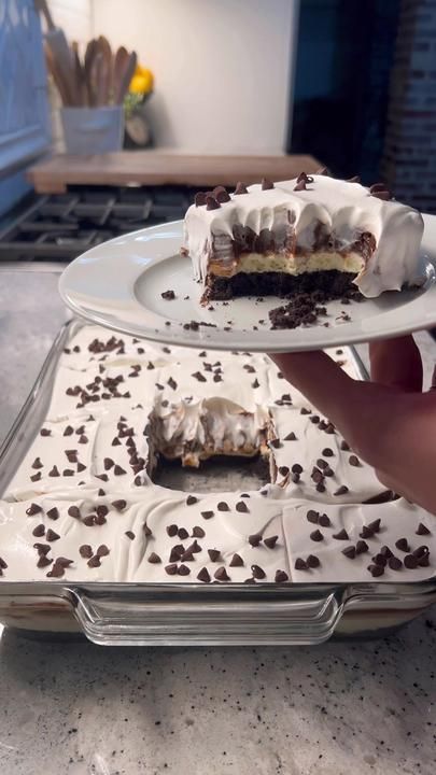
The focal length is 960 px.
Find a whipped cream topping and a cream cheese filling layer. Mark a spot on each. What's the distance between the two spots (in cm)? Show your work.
Whipped cream topping: pixel (305, 223), depth ≈ 45.6 cm
Cream cheese filling layer: pixel (289, 264), depth ≈ 47.0 cm
Difference across the image ≈ 1.9 cm
Depth difference = 47.0 − 45.6 = 1.4 cm
Distance = √(difference across the image² + depth difference²) = √(1.9² + 1.4²) = 2.4 cm
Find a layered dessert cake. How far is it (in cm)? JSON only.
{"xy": [300, 239], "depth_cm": 46.2}
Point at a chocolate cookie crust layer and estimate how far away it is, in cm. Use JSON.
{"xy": [278, 284], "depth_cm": 47.5}
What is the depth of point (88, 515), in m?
0.458
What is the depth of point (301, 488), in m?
0.470
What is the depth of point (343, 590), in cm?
39.4
